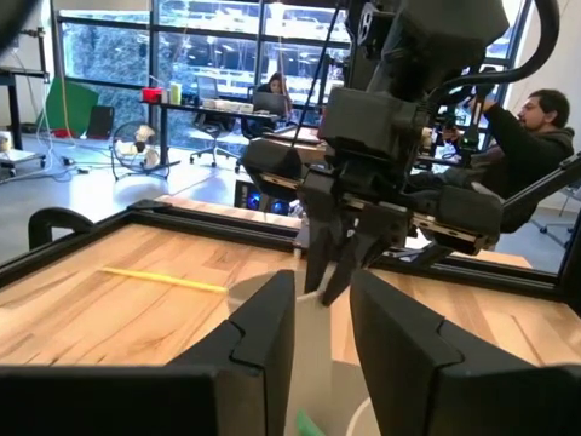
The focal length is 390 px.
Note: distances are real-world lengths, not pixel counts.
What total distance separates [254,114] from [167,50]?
1458 millimetres

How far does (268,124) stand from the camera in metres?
3.670

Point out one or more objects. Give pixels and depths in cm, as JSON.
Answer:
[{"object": "thin yellow stick", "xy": [161, 279], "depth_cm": 52.5}, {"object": "table", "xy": [481, 317], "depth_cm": 52.1}]

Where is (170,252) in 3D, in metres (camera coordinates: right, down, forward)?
(-0.187, 0.054, 0.608)

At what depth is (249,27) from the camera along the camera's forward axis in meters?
4.087

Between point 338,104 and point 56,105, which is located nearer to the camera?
point 338,104

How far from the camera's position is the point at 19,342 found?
0.374 metres

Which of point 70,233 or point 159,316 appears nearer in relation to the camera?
point 159,316

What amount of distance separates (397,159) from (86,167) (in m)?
4.332

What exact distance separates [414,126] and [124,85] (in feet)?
15.901

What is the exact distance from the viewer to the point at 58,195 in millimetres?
3295

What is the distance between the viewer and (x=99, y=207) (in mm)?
3147

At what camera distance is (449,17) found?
22.7 cm

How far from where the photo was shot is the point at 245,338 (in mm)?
67

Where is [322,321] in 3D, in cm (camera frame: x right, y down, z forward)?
(2.2, 7.2, 27.1)

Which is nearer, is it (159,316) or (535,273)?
(159,316)

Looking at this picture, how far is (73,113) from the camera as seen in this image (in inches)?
167.56

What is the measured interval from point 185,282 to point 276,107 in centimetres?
336.0
